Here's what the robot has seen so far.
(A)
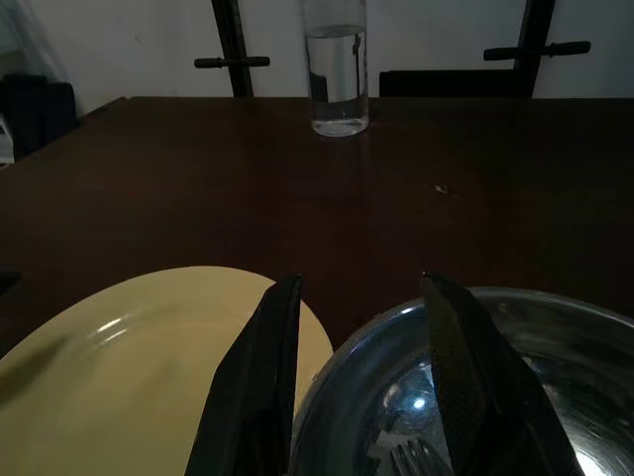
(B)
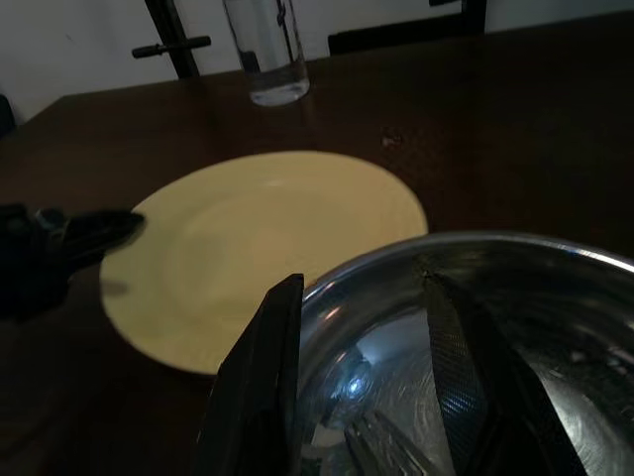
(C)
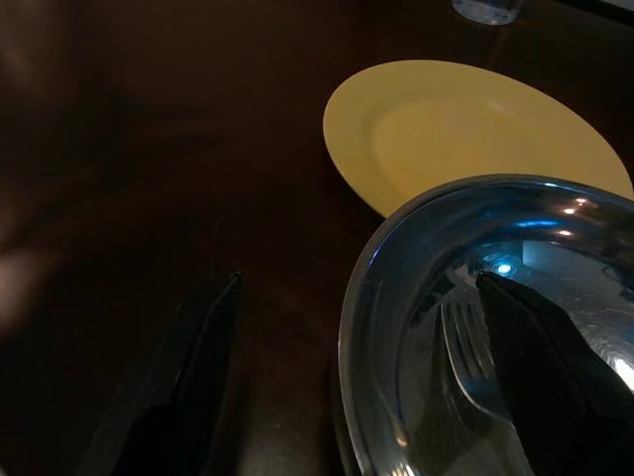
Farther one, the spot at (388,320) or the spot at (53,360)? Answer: the spot at (53,360)
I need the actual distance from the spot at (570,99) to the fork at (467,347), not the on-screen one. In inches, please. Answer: 11.2 inches
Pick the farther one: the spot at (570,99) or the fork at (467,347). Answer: the spot at (570,99)
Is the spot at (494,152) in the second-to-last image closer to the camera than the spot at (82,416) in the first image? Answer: nope
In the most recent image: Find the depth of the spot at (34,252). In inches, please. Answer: 7.1 inches
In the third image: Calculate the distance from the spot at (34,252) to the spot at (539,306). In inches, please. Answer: 7.9 inches
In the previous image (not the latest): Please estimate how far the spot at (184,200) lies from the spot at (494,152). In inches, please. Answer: 9.5 inches
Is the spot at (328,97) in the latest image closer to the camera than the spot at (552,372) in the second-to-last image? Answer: nope
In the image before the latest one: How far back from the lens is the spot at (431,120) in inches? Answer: 14.4 inches
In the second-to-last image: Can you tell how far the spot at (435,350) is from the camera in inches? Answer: 3.8 inches
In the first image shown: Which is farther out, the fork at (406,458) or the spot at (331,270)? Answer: the spot at (331,270)
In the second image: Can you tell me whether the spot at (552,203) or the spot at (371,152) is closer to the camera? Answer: the spot at (552,203)
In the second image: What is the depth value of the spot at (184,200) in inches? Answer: 12.4 inches
